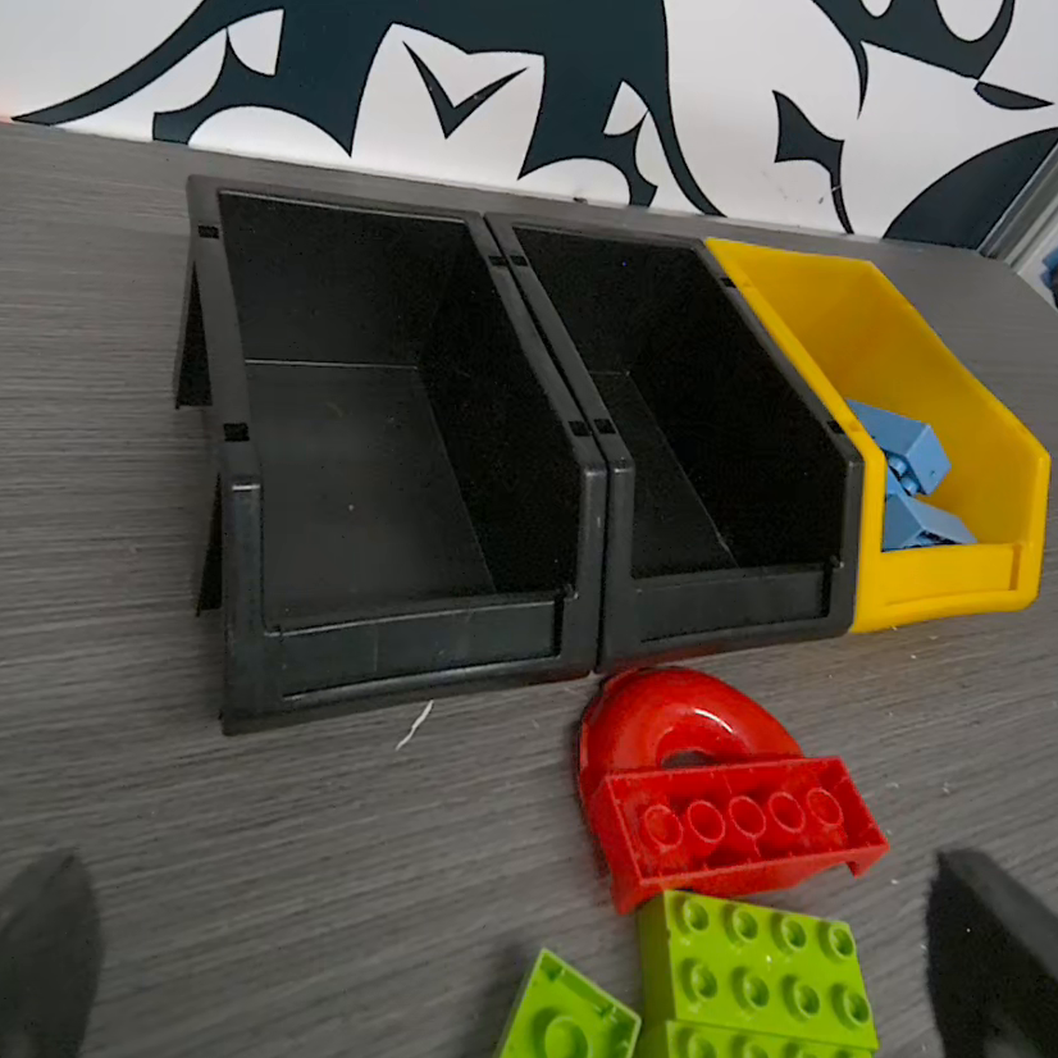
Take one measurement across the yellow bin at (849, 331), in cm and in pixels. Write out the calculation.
True size ~ 18.9 cm
Edge pixels: (842, 258), (977, 612)
Apparent size = sqrt((977 - 842)**2 + (612 - 258)**2) = 379 px
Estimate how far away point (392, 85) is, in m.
0.538
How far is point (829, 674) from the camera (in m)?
0.369
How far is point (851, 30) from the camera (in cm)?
62.5
